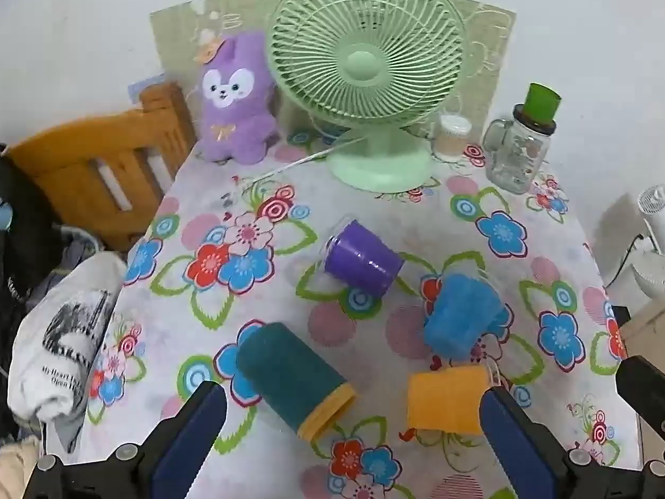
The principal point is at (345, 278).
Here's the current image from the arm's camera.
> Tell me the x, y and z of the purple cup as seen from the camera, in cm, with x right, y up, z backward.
(0.8, 3.4, -33.8)
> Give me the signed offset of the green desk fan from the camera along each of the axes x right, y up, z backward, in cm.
(1.6, 23.8, -24.6)
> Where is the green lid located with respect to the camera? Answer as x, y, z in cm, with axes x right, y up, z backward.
(27.7, 27.3, -34.6)
